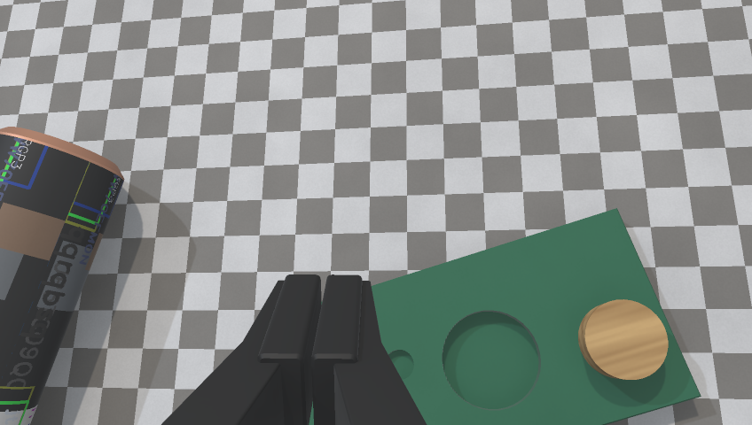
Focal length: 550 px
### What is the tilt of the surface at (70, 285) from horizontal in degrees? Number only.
87

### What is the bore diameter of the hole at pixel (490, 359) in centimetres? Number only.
3.7

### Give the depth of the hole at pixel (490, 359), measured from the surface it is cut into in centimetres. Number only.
0.6

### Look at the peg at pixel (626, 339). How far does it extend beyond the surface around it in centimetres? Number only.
1.1

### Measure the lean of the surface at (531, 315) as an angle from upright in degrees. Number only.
90

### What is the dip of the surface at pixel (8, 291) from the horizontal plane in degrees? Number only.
45

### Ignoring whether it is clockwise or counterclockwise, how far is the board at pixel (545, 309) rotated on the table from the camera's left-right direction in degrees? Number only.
17

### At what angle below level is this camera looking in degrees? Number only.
73

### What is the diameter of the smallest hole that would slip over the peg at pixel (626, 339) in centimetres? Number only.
2.8

